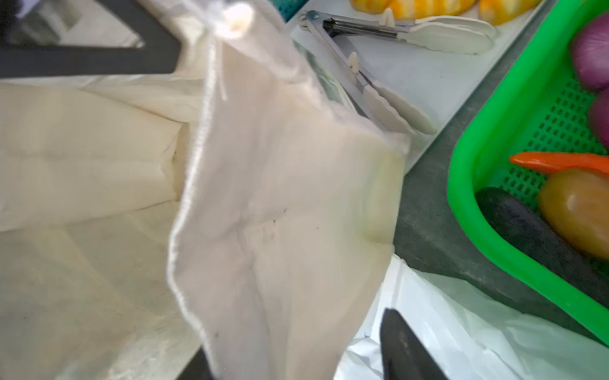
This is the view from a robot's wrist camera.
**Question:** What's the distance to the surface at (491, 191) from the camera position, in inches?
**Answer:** 10.0 in.

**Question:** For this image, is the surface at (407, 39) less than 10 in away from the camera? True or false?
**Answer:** False.

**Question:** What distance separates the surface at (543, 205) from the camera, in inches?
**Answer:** 9.5 in.

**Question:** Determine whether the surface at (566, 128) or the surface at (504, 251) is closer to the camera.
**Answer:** The surface at (504, 251).

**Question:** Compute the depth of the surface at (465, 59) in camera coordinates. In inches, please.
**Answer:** 13.1 in.

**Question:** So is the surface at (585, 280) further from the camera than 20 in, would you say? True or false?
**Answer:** False.

